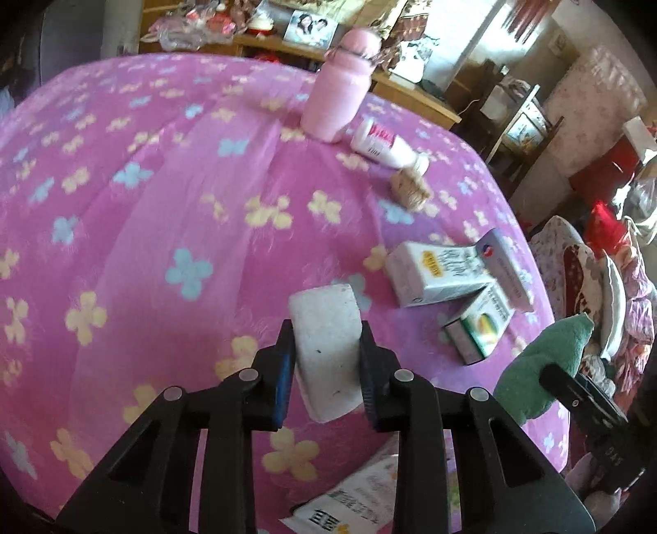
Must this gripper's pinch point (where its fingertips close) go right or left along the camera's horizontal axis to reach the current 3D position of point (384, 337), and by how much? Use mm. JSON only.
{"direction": "right", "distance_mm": 48}

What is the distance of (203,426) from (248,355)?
9.4cm

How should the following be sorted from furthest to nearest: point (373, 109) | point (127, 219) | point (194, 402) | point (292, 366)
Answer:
point (373, 109)
point (127, 219)
point (292, 366)
point (194, 402)

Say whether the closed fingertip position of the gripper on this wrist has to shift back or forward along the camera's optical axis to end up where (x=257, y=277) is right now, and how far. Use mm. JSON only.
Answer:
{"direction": "forward", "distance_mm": 55}

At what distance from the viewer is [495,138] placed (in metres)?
1.036

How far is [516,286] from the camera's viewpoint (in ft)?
0.847

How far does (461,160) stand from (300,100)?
397mm

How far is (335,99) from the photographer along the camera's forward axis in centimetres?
26.5

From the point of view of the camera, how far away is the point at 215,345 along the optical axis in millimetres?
150

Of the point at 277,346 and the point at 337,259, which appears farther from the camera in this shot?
the point at 337,259

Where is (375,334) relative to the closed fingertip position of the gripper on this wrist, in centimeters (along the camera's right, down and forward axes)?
(4.0, 1.7, 6.5)

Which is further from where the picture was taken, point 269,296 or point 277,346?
point 269,296

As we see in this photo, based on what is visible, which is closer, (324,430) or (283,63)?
(324,430)

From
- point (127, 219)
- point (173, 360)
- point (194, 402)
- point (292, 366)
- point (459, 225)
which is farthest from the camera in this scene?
point (459, 225)

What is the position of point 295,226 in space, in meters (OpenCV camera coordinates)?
(-0.027, -0.038, 0.224)

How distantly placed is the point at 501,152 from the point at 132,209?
170.4cm

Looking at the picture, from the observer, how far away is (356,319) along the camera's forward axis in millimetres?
108

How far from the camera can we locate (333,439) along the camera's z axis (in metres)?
0.142

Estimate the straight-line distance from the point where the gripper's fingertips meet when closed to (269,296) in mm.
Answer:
67

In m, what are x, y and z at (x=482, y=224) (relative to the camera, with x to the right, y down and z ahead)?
(0.269, -0.076, 0.370)

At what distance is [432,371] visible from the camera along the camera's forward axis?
0.193m

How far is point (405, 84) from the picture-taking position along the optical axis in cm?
107.7

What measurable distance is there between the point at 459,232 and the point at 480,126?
1379 mm

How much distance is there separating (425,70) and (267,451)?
6.002 feet

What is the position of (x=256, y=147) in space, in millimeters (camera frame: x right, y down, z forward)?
(-81, -142, 266)

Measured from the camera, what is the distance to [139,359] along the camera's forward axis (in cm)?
12.4

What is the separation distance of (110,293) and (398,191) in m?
0.308
